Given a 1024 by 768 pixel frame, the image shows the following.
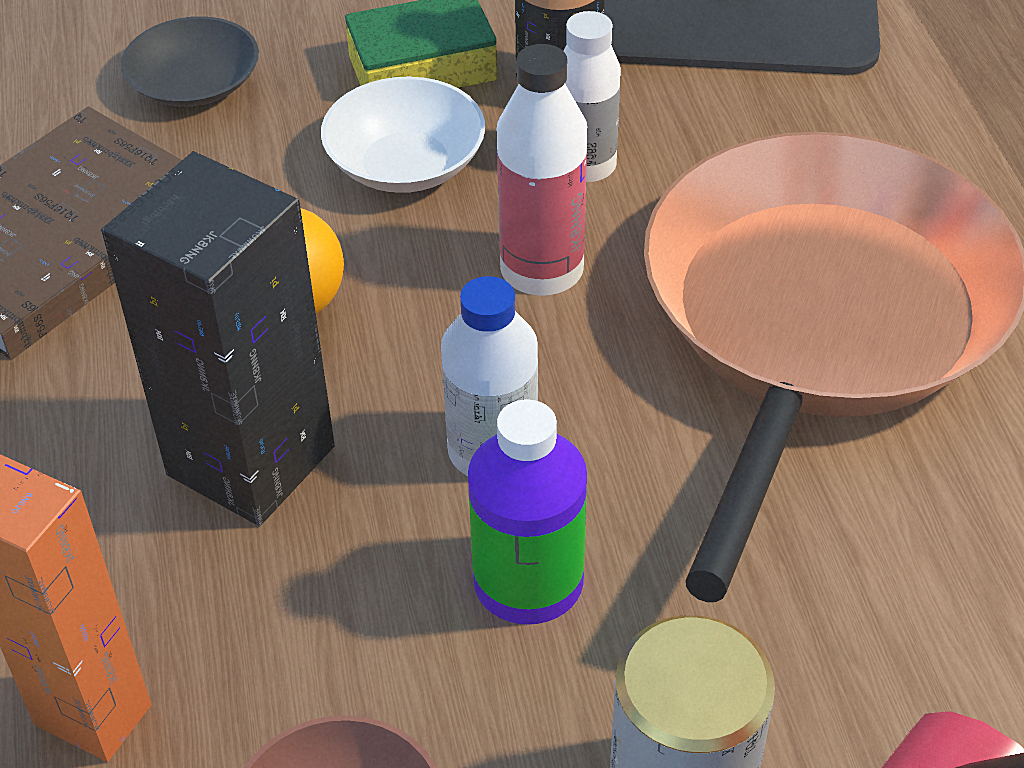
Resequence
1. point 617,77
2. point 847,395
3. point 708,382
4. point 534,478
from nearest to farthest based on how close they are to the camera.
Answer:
point 534,478 → point 847,395 → point 708,382 → point 617,77

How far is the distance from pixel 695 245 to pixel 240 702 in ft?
1.427

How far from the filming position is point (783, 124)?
1218 mm

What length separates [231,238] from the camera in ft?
2.796

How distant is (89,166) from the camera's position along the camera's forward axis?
1161mm

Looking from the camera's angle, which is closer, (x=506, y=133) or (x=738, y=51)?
(x=506, y=133)

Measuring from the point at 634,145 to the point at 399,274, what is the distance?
207 millimetres

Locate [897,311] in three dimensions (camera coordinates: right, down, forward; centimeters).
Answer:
(24.8, -4.7, 108.6)

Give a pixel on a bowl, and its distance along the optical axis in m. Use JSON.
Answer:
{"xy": [190, 60], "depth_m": 1.271}

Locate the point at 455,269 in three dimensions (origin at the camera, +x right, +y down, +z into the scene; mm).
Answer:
(-38, -76, 1123)

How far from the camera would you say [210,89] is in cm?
124.7

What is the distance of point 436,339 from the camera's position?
108.1 cm

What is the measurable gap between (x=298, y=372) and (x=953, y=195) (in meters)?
0.460

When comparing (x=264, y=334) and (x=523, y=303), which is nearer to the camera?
(x=264, y=334)

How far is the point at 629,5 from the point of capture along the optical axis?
1299mm

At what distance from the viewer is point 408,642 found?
92.9cm

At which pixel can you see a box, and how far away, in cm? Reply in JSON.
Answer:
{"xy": [63, 616], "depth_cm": 79.0}

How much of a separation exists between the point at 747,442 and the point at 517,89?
0.254 metres

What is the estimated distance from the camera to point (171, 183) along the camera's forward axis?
881 mm
